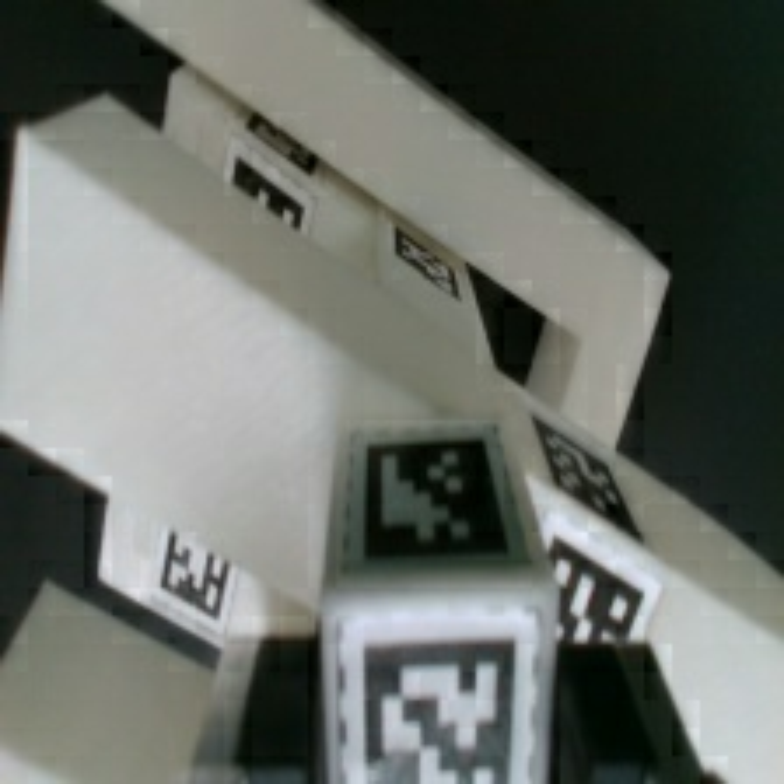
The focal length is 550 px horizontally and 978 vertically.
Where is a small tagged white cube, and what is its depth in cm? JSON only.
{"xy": [439, 610], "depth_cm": 6.7}
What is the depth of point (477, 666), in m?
0.069
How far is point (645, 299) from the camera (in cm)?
16.9
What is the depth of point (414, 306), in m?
0.137
